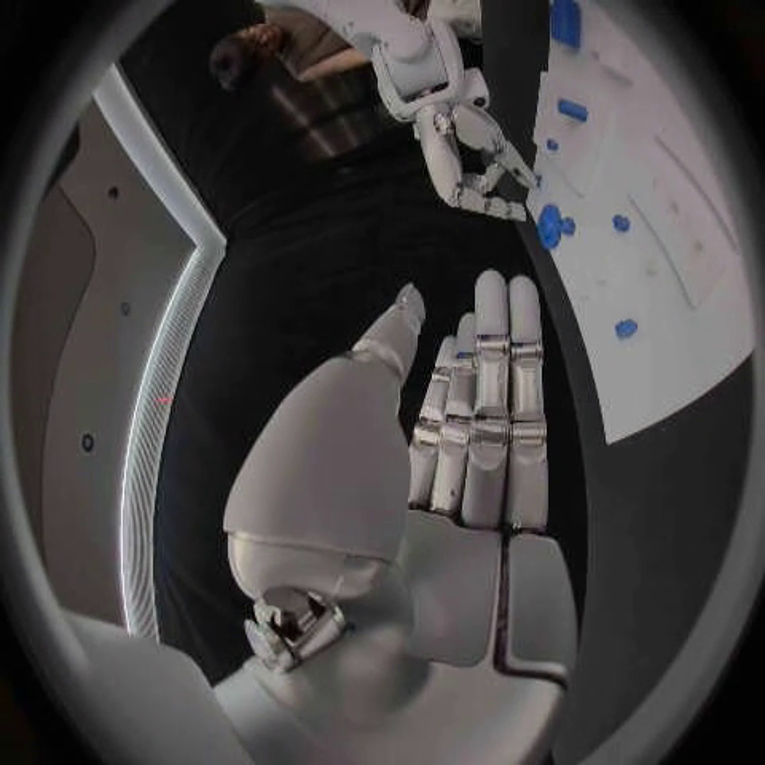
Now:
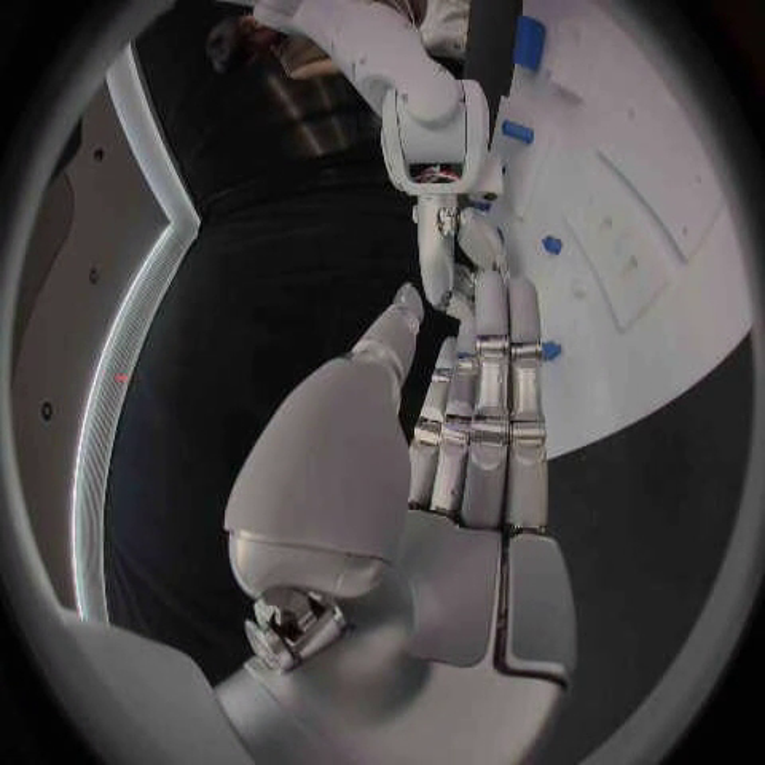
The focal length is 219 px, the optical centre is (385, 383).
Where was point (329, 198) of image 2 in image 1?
[353, 197]
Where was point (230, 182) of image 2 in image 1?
[251, 198]
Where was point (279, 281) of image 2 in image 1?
[316, 286]
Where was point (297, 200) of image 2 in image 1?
[321, 203]
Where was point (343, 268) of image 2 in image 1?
[379, 264]
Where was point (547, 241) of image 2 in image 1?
[615, 220]
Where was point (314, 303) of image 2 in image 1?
[355, 303]
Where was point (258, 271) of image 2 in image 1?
[293, 279]
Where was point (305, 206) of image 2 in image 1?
[330, 208]
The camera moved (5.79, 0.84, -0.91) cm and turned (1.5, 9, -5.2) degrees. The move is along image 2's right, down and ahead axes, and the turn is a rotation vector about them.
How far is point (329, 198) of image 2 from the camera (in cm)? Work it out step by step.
In image 1: (353, 197)
Lens distortion: too large to triangulate
Estimated depth: about 117.8 cm
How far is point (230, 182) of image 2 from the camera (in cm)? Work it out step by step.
In image 1: (251, 198)
Lens distortion: too large to triangulate
Estimated depth: about 108.7 cm
